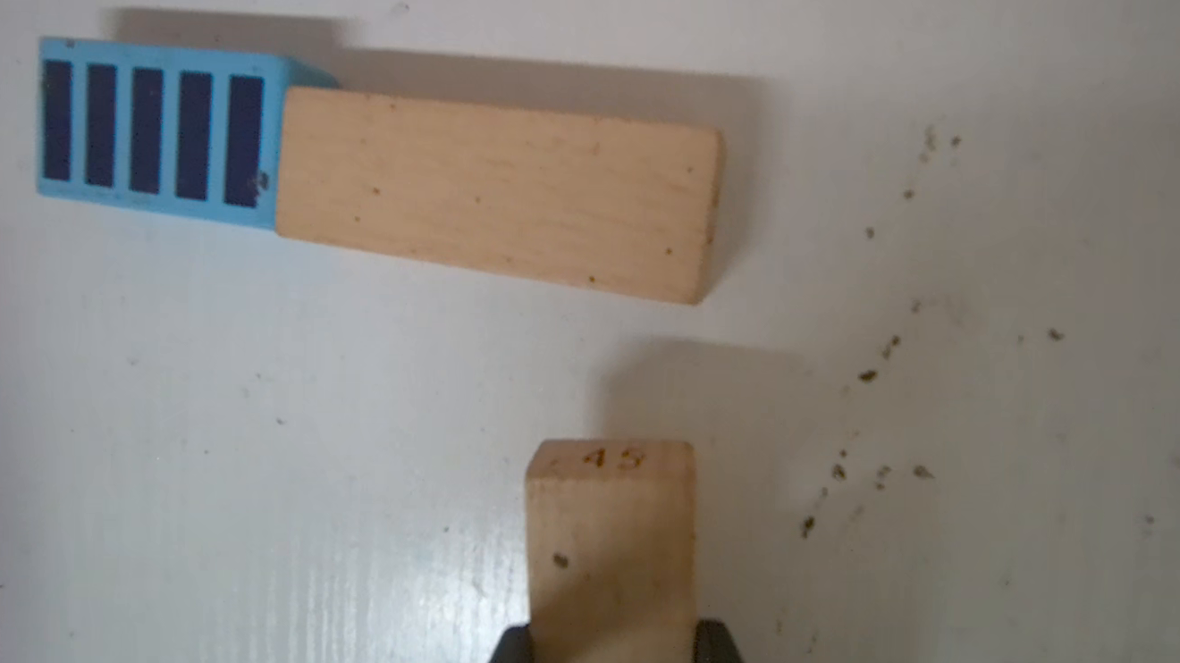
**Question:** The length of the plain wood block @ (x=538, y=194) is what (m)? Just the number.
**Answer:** 0.08

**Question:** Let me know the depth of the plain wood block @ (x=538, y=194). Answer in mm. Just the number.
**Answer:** 97

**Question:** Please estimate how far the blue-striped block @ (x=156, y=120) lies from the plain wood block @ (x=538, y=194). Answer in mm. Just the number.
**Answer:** 75

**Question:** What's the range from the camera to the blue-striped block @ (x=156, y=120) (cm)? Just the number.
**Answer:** 11

